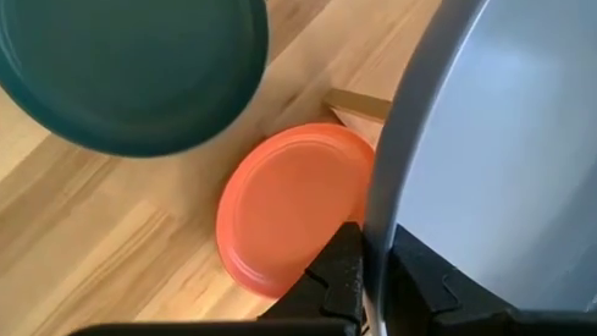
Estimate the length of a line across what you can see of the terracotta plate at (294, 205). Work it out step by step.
Actual span ≈ 18.9 cm
Edge pixels: (223, 265), (358, 136)
Span in the image = √((358 − 223)² + (265 − 136)²) = 187 px
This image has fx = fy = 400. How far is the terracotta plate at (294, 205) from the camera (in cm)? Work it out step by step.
Depth = focal length × actual span / span in the image = 400 × 18.9 / 187 = 40.4 cm
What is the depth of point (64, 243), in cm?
33.7
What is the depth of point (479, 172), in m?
0.138
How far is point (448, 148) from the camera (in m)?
0.120
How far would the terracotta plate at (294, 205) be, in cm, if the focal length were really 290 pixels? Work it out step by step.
Depth = focal length × actual span / span in the image = 290 × 18.9 / 187 = 29.3 cm
